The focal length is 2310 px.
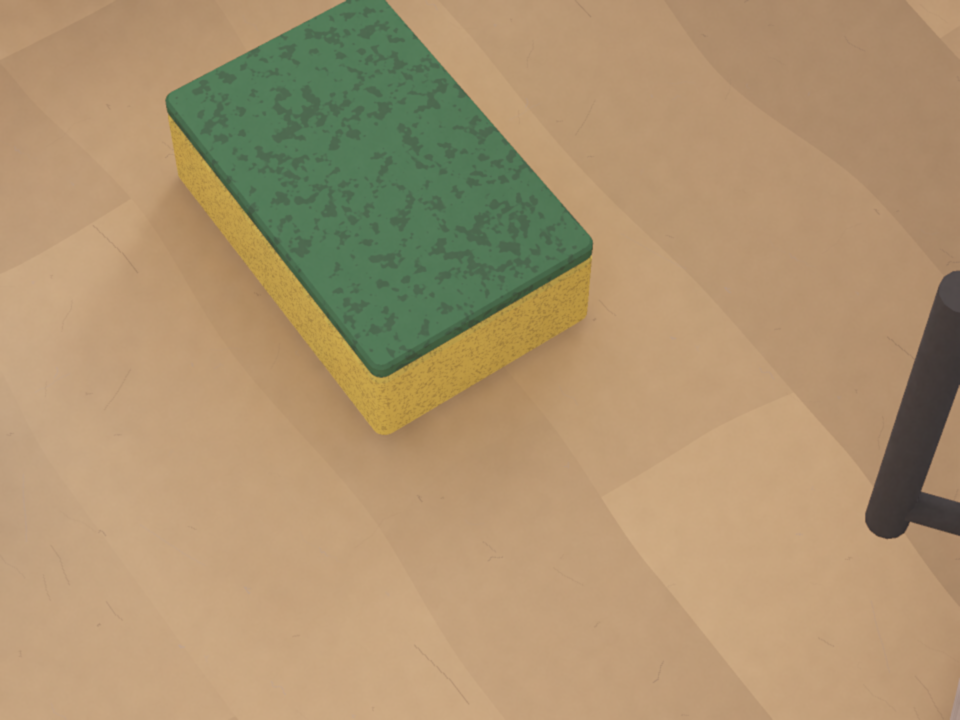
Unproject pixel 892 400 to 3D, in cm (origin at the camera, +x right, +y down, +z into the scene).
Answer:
(11.5, 1.1, 64.6)

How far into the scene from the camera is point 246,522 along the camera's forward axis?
0.625 metres

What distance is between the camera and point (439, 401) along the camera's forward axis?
0.640 metres

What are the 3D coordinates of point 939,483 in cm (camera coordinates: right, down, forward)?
(12.6, 3.4, 63.3)

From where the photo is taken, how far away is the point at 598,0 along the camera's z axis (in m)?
0.720

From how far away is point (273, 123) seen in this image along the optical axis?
0.648 meters

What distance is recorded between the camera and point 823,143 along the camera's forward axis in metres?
0.692

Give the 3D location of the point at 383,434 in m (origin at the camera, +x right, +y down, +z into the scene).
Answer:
(-0.027, 0.021, 0.637)

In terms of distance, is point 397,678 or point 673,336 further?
point 673,336

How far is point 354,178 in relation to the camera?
2.093ft

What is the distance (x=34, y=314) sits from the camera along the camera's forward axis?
2.162ft

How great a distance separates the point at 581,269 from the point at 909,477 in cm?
13.0

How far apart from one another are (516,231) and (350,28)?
0.085 metres

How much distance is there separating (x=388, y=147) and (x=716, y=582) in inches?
5.92

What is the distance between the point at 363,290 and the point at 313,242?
0.82 inches

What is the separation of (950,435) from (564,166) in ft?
0.457

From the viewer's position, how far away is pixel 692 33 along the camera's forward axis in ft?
2.342

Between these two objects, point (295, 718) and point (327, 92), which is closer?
point (295, 718)

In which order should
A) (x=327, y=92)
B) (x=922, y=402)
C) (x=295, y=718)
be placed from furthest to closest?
(x=327, y=92), (x=295, y=718), (x=922, y=402)

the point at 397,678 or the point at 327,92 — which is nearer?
the point at 397,678

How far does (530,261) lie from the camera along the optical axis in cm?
62.4

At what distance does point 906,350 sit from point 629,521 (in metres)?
0.097

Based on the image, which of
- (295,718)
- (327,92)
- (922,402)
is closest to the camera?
(922,402)
